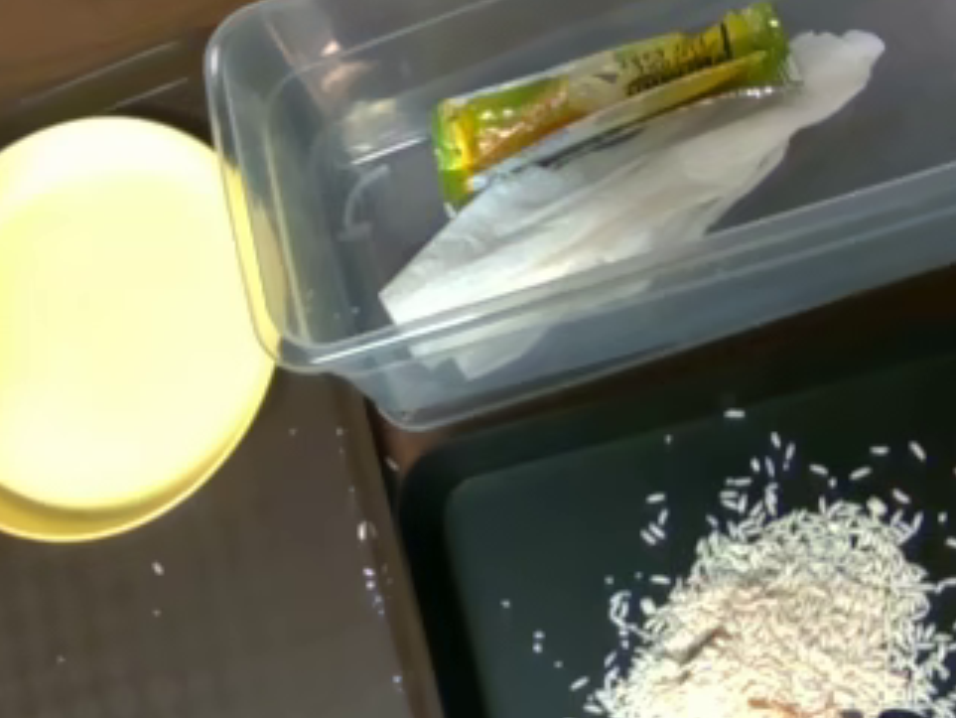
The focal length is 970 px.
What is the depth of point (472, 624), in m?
0.371
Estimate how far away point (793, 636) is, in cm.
34.1
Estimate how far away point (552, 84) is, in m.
0.371
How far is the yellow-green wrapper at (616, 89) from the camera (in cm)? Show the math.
Real span: about 13.2 cm
Edge pixels: (438, 157), (781, 27)
Span in pixels = sqrt((781 - 438)^2 + (157 - 27)^2) = 367 px
Depth = focal length * real span / span in pixels = 970 * 13.2 / 367 = 34.9 cm
